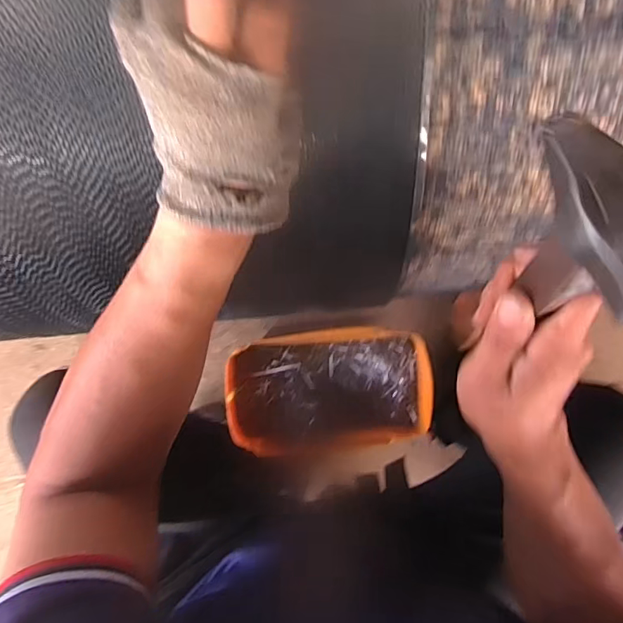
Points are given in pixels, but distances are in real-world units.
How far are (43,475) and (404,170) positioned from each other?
321 millimetres

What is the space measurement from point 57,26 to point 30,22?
0.01 m

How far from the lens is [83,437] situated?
0.32 metres

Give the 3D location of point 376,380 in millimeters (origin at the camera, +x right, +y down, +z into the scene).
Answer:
(72, 77, 538)

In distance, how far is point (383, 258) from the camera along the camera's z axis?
1.381ft

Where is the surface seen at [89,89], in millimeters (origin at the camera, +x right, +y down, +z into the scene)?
(-135, -135, 307)

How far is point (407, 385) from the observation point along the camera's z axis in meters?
0.54

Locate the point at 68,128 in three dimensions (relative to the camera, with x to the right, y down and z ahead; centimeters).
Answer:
(-15.3, -11.5, 31.8)

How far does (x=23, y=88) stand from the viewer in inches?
12.00

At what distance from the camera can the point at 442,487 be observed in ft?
1.81

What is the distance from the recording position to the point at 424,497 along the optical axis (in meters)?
0.56

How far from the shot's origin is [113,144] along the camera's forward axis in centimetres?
32.7

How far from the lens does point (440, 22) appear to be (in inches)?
11.75

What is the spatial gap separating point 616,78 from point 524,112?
0.06 meters

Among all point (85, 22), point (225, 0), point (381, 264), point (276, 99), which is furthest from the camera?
point (381, 264)

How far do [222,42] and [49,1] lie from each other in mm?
124

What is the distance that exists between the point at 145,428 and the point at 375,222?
23.0 centimetres

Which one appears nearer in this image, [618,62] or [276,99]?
[276,99]

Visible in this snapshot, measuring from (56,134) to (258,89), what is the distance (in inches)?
6.16

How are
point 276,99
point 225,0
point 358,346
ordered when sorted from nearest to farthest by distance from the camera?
1. point 225,0
2. point 276,99
3. point 358,346

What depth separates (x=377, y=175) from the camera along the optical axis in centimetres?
35.5

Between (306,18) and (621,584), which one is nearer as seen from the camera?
(306,18)

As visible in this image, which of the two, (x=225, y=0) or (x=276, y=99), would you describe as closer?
(x=225, y=0)
